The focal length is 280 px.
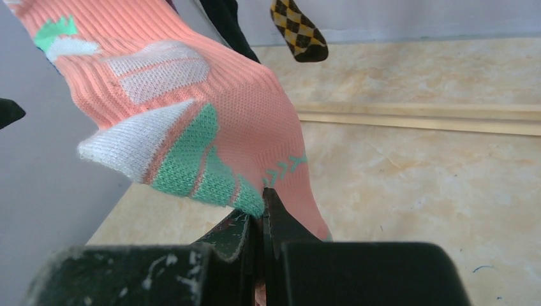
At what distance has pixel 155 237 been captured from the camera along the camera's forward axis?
21.08 inches

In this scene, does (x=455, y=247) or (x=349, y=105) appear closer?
(x=455, y=247)

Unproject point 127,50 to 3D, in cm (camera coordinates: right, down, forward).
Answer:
(-6.3, -4.6, 12.1)

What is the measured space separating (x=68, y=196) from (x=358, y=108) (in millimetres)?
664

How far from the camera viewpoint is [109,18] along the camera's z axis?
0.133 m

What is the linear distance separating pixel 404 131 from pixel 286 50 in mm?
387

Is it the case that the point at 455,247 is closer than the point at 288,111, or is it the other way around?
the point at 288,111

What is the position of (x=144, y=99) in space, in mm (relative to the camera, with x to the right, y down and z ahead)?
(-49, -21, 106)

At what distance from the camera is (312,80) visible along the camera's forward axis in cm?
56.6

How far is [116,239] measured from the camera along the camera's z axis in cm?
59.2

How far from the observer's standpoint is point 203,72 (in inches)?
4.75

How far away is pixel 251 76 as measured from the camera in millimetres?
138

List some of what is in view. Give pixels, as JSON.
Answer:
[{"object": "black-and-yellow argyle sock", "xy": [300, 29]}]

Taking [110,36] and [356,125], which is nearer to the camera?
[110,36]

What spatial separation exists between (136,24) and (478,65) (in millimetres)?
464

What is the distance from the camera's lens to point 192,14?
0.752 meters

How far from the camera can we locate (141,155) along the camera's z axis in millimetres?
88
